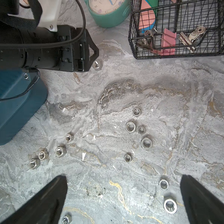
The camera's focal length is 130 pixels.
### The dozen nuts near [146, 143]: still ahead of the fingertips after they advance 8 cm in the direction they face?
Yep.

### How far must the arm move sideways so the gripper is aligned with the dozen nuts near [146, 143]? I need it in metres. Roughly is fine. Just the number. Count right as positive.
+0.05

